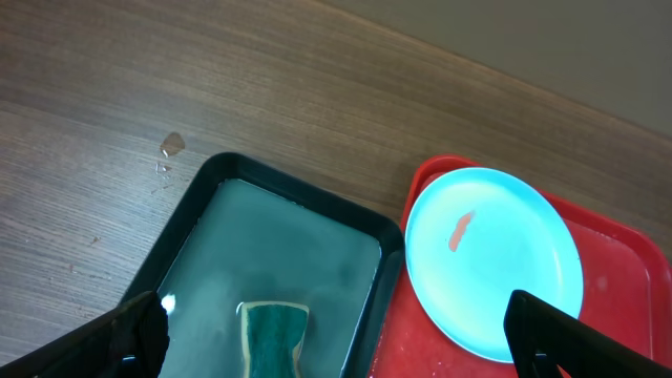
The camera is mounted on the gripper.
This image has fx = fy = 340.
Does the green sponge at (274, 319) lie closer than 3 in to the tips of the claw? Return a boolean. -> False
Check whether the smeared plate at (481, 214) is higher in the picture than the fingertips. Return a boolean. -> True
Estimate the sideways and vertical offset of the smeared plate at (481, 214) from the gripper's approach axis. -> 6.0 in right, then 4.3 in down
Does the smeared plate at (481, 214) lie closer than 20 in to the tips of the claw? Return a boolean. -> True
